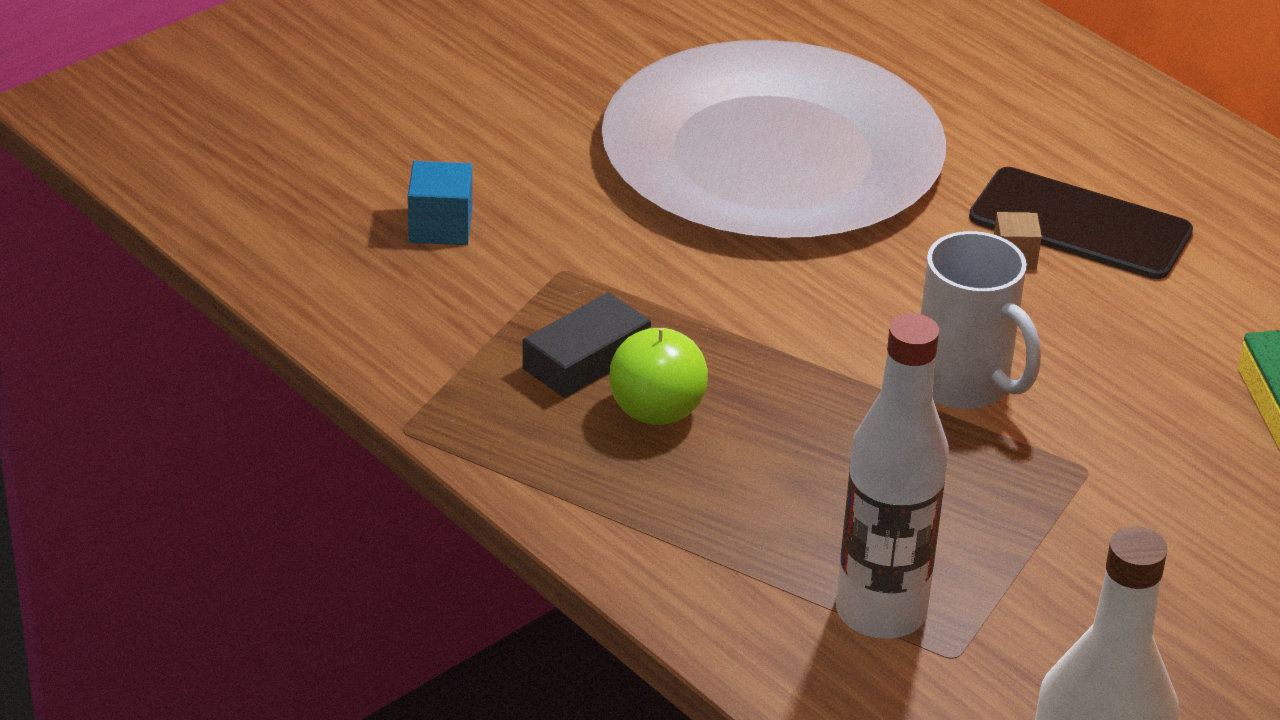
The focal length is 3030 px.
### So how far away from us is the phone at pixel (1087, 222) in this picture? Reply in plain English.
Relative to the camera, the phone at pixel (1087, 222) sits at a depth of 7.5 feet.

### Say the depth of pixel (643, 603). Reply in plain English.
The camera sees pixel (643, 603) at a depth of 6.5 feet.

### What depth does the camera see the mug at pixel (978, 319) at? Reply in plain English.
The mug at pixel (978, 319) lies at roughly 6.8 feet from the camera.

